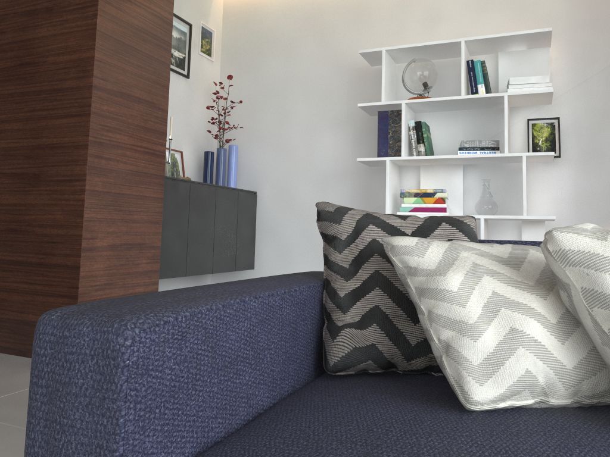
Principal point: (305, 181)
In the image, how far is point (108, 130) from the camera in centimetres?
254

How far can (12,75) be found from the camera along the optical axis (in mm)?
2685

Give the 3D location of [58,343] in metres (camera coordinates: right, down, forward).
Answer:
(-0.32, 0.21, 0.68)

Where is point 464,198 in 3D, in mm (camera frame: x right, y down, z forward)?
(1028, 109, 3393)

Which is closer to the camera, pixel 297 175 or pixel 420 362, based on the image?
pixel 420 362

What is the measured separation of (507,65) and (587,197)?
0.95m

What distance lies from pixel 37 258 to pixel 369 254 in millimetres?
1921

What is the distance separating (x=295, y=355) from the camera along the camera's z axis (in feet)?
3.52

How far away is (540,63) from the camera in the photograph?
326 cm

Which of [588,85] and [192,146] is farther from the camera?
[192,146]

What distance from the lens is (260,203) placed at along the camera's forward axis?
13.1 feet

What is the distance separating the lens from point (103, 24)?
2526 millimetres

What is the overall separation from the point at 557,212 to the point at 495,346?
2562mm

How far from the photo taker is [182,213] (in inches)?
123

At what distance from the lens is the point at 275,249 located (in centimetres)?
390

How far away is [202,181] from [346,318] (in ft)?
9.89

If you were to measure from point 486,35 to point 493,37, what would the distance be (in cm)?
4

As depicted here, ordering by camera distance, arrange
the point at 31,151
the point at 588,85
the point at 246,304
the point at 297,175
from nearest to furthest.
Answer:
the point at 246,304
the point at 31,151
the point at 588,85
the point at 297,175

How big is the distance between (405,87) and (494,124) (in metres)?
0.61

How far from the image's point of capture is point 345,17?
12.7 ft

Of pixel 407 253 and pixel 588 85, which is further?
pixel 588 85

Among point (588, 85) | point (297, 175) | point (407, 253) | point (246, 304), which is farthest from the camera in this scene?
point (297, 175)

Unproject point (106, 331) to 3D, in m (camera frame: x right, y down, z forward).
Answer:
(-0.25, 0.19, 0.65)
